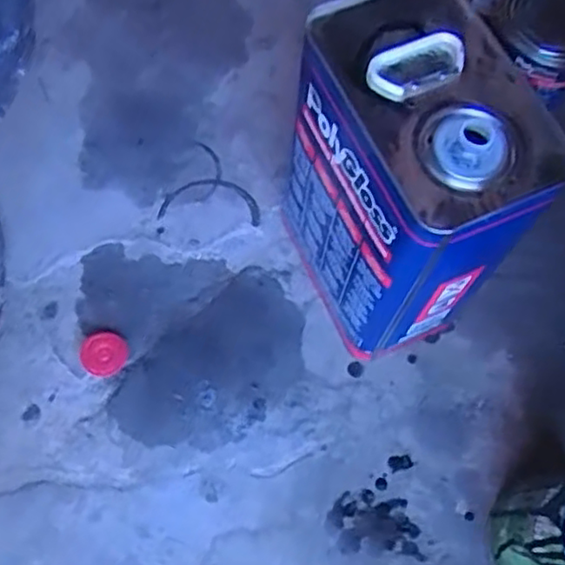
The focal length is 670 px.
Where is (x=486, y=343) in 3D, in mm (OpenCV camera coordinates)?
(182, 55, 604)

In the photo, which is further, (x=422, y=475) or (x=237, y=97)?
(x=237, y=97)

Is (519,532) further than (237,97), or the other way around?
(237,97)

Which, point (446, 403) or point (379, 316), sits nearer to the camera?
point (379, 316)

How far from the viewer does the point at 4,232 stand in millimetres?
601

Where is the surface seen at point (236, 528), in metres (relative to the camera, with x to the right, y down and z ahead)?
(-0.036, 0.191, 0.520)

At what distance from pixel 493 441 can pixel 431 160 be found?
0.946 feet

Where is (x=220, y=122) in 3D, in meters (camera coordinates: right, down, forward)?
(-0.062, -0.160, 0.667)

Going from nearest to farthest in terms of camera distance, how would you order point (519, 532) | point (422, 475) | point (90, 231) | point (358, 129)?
point (358, 129)
point (519, 532)
point (422, 475)
point (90, 231)

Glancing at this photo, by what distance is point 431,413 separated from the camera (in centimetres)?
57.1

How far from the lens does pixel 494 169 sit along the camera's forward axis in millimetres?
370

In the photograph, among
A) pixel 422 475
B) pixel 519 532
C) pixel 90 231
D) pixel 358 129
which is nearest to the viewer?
pixel 358 129

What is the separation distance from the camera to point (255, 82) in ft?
2.257

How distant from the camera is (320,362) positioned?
0.581 meters

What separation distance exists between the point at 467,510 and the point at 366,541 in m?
0.086

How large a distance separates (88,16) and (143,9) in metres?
0.062

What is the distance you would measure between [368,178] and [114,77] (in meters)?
0.400

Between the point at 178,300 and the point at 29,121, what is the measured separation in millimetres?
238

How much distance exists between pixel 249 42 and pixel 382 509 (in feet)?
1.555

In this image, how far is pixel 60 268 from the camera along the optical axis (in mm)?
604

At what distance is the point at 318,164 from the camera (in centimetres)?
46.3

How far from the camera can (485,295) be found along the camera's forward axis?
621 mm

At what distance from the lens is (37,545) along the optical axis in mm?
503
